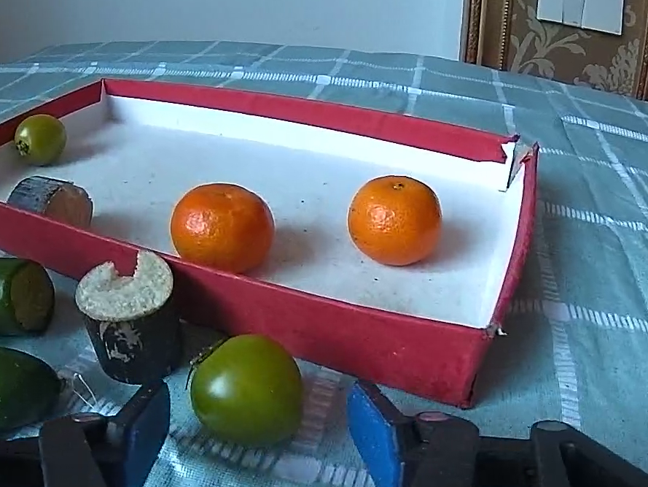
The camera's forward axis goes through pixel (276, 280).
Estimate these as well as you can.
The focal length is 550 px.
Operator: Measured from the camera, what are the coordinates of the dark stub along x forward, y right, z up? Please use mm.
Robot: (176, -42, -23)
